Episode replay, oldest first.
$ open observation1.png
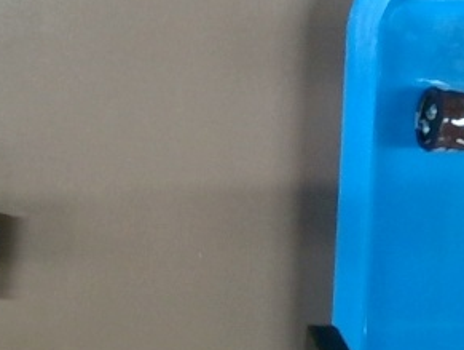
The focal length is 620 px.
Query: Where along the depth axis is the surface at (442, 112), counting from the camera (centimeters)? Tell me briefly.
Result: Roughly 27.9 cm.
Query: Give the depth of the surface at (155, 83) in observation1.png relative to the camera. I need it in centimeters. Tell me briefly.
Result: It's 29.3 cm away.
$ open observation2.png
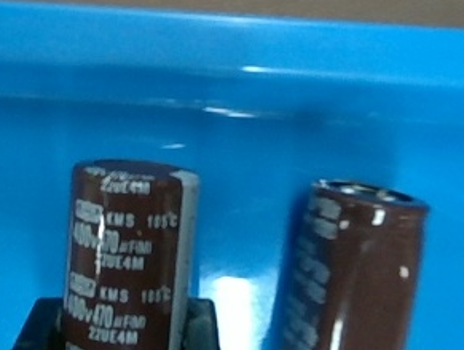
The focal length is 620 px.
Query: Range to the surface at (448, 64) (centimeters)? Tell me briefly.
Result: Approximately 14.5 cm.
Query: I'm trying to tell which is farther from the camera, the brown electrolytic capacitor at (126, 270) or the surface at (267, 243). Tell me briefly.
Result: That's the surface at (267, 243).
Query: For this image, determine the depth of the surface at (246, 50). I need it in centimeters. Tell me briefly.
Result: Somewhere near 14.0 cm.
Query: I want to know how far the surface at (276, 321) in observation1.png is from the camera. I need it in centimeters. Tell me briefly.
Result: That's 33.2 cm.
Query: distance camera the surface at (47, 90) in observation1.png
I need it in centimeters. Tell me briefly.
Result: 29.0 cm or so.
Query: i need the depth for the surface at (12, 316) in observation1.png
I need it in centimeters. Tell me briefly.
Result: The depth is 32.1 cm.
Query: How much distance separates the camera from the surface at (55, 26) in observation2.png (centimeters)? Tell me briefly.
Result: The surface at (55, 26) in observation2.png sits about 13.4 cm away.
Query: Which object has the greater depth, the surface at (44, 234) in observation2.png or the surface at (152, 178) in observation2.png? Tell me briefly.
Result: The surface at (44, 234) in observation2.png is deeper.
